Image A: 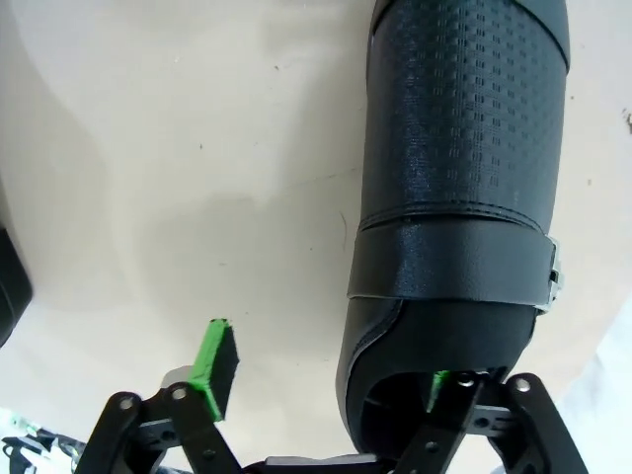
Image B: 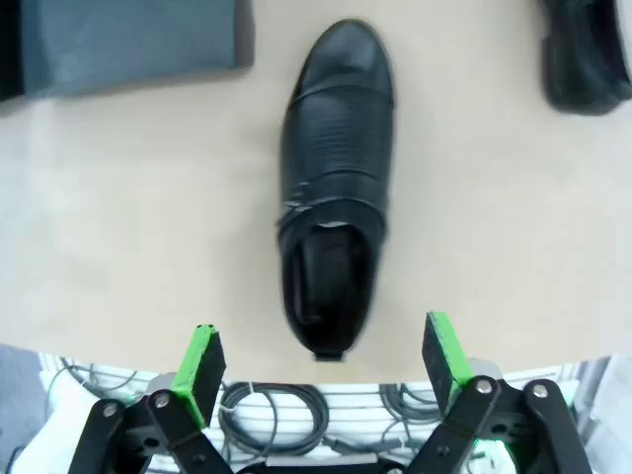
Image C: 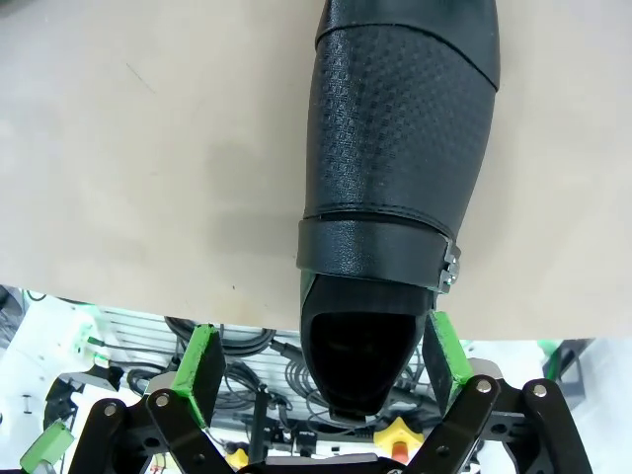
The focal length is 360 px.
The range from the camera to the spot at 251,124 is 19.2 centimetres.
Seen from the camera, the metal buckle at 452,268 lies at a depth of 15.0 centimetres.
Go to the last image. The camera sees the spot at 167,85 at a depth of 17.8 centimetres.
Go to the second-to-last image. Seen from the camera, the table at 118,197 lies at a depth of 31.6 centimetres.
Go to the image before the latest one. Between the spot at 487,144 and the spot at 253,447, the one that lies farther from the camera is the spot at 253,447.
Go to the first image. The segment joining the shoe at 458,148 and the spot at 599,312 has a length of 22.3 centimetres.
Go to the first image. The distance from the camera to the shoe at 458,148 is 9.1 centimetres.
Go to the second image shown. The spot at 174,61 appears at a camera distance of 22.9 centimetres.
